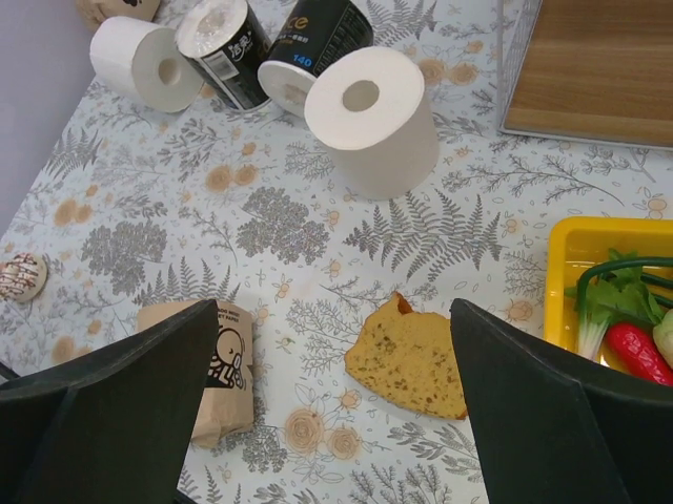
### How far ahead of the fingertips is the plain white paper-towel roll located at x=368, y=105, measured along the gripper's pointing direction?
0.272 meters

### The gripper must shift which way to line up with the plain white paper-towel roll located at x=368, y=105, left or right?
Right

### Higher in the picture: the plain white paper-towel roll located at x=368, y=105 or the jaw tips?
The plain white paper-towel roll located at x=368, y=105

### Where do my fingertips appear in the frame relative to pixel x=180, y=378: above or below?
Above

